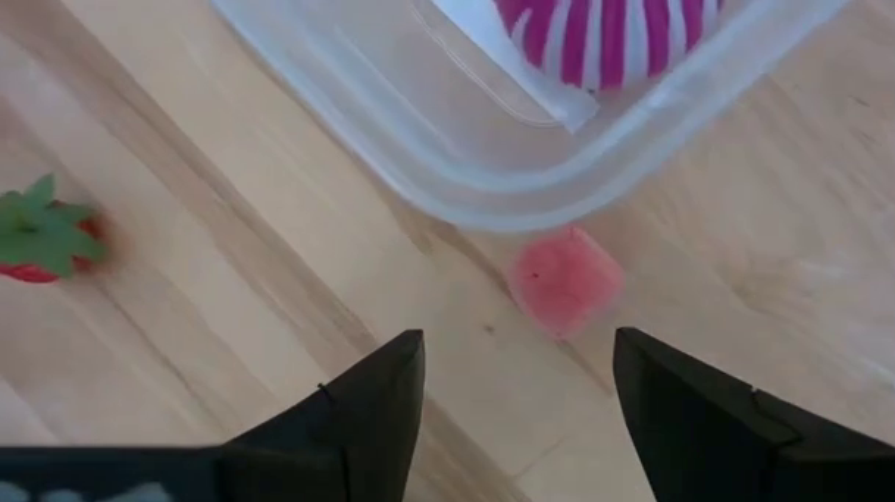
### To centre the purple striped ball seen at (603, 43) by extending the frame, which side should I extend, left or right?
Right.

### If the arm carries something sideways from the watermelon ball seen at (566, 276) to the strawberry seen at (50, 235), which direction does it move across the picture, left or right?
Left.

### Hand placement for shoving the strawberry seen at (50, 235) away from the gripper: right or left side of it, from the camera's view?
Right.

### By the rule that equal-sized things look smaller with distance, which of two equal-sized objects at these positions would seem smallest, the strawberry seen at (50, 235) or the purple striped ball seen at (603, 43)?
The strawberry.

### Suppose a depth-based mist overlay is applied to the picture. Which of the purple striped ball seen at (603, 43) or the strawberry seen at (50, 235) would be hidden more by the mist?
The strawberry.

